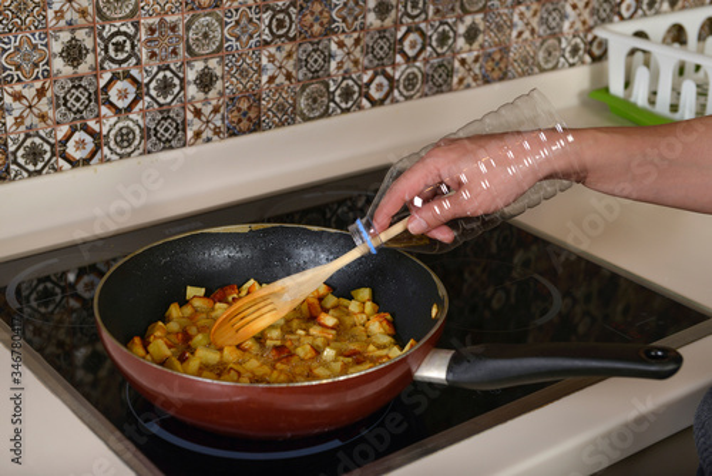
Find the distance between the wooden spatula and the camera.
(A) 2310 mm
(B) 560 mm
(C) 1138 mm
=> C
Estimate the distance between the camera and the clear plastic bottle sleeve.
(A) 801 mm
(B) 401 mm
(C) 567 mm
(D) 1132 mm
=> D
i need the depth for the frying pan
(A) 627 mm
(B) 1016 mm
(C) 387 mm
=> B
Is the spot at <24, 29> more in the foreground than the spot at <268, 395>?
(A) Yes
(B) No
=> B
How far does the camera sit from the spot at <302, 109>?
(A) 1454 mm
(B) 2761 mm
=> A
